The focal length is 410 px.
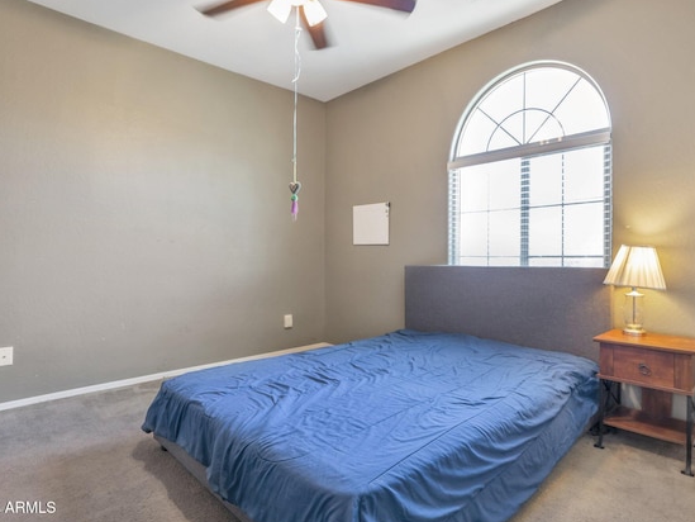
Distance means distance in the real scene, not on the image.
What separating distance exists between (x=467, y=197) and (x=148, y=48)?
2865 mm

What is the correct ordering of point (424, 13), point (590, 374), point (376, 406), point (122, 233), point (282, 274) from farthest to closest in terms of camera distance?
point (282, 274) → point (122, 233) → point (424, 13) → point (590, 374) → point (376, 406)

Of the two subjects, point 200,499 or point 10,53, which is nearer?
point 200,499

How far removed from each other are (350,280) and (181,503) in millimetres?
2736

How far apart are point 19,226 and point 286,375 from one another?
7.28 ft

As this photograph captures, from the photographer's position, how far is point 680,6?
2220 mm

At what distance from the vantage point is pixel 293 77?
3.94 meters

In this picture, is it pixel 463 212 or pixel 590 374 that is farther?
pixel 463 212

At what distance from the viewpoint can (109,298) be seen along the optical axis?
10.8ft

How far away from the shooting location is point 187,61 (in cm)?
361

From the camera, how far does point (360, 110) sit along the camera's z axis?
4.14 metres

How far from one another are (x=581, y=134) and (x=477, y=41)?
1.15 metres

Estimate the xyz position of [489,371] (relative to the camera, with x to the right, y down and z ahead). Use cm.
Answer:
(80, 62, 225)

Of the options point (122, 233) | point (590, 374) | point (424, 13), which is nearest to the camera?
point (590, 374)

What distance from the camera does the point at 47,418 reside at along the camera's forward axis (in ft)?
8.93

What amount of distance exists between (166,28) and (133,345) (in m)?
2.46

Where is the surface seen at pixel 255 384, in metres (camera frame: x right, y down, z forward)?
(-0.46, 0.62, 2.09)

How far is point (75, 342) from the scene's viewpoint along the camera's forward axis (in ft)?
10.3

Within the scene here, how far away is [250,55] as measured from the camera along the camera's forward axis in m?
3.51

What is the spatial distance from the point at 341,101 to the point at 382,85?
0.61 m

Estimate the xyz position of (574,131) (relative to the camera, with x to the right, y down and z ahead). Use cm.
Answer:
(155, -89, 272)

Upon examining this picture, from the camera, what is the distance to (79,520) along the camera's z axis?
1.70 m

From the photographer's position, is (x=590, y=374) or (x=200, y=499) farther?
(x=590, y=374)
